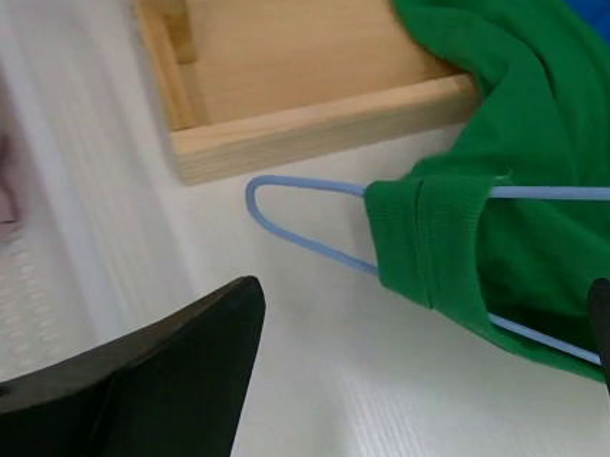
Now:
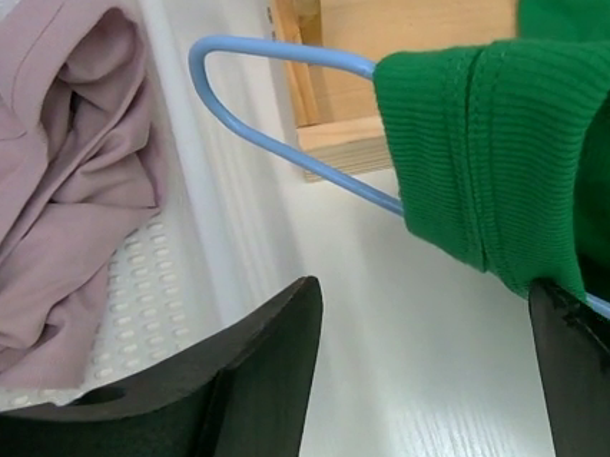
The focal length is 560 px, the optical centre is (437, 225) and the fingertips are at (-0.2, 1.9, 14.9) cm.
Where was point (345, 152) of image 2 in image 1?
[223, 155]
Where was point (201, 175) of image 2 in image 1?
[63, 189]
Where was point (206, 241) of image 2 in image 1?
[75, 258]
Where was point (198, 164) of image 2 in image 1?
[59, 178]
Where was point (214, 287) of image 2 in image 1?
[86, 304]
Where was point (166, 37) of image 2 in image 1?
[11, 43]
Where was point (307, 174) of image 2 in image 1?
[186, 178]
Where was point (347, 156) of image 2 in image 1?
[224, 159]
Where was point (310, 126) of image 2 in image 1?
[184, 130]
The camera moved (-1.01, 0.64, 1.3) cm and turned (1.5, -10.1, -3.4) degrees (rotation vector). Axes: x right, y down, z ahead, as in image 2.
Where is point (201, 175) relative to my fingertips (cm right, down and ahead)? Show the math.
Match in image 1: (63, 189)
Lens distortion: small
With the camera's turn undone = (63, 189) rotated by (-1.5, 10.1, 3.4) degrees = (194, 189)
Parallax in y = 189 - 175 = 14 px
Pixels from centre = 189 - 225 = -36 px
Depth = (focal length * move down - pixels from centre * move ahead) / parallax = (560 * 0.64 - (-36) * 1.3) / 14 = (358.4 - (-46.8)) / 14 = 405.2 / 14 = 28.9 cm
Right of the camera = (x - centre x) * depth / focal length = (201 - 437) * 28.9 / 560 = -12.2 cm
Down from the camera = (y - centre y) * depth / focal length = (175 - 225) * 28.9 / 560 = -2.6 cm
From the fingertips = (right, down, depth) - fingertips = (-12.2, -2.6, 28.9) - (-0.2, 1.9, 14.9) = (-12.0, -4.5, 14.0) cm
Between the fingers? no
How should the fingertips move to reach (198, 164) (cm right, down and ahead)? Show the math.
Match in image 1: (59, 178)
Lens distortion: small
With the camera's turn undone = (59, 178) rotated by (-1.5, 10.1, 3.4) degrees = (192, 179)
Parallax in y = 179 - 164 = 15 px
Pixels from centre = 179 - 225 = -46 px
Depth = (focal length * move down - pixels from centre * move ahead) / parallax = (560 * 0.64 - (-46) * 1.3) / 15 = (358.4 - (-59.8)) / 15 = 418.2 / 15 = 27.9 cm
Right of the camera = (x - centre x) * depth / focal length = (198 - 437) * 27.9 / 560 = -11.9 cm
Down from the camera = (y - centre y) * depth / focal length = (164 - 225) * 27.9 / 560 = -3.0 cm
From the fingertips = (right, down, depth) - fingertips = (-11.9, -3.0, 27.9) - (-0.2, 1.9, 14.9) = (-11.7, -4.9, 13.0) cm
Between the fingers? no
